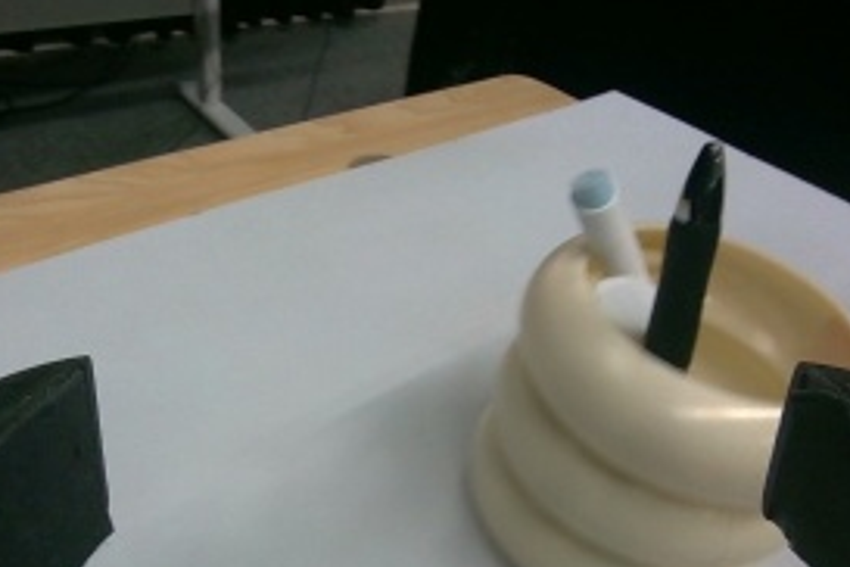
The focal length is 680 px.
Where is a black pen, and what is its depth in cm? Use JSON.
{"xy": [698, 216], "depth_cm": 14.9}
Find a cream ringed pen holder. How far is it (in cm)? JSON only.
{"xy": [624, 443], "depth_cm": 17.5}
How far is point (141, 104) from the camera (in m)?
1.810
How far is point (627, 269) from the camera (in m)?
0.191
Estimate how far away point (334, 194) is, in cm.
39.4
